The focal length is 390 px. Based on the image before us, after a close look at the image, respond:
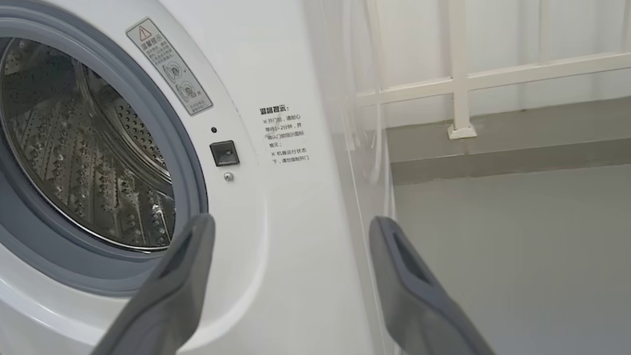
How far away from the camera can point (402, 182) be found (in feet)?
3.576

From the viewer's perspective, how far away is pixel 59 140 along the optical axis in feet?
2.027

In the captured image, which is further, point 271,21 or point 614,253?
point 614,253

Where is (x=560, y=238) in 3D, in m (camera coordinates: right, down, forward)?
(0.491, 0.123, 0.831)

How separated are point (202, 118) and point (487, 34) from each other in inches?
36.18

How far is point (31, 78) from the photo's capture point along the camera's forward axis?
50.7cm

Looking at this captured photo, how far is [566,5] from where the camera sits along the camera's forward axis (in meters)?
0.936

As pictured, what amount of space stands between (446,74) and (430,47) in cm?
8.4

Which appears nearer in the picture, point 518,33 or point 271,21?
point 271,21

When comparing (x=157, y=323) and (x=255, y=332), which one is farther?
(x=255, y=332)

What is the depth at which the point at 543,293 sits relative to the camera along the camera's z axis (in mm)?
715

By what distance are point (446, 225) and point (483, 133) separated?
12.80 inches

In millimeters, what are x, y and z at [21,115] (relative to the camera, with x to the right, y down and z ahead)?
(-402, -84, 493)

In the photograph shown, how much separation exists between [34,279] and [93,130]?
32.4 cm

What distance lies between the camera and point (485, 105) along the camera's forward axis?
115.3 centimetres

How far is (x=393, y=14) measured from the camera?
1010 millimetres

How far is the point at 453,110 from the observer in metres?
1.109

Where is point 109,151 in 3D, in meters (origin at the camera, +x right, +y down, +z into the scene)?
(-0.394, -0.049, 0.711)

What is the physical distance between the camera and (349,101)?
343 mm

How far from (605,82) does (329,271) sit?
110.5cm

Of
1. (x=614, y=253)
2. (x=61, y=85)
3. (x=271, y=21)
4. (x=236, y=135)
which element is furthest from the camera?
(x=614, y=253)

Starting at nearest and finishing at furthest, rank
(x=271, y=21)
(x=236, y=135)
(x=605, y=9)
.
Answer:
(x=271, y=21)
(x=236, y=135)
(x=605, y=9)

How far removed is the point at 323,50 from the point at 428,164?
850mm
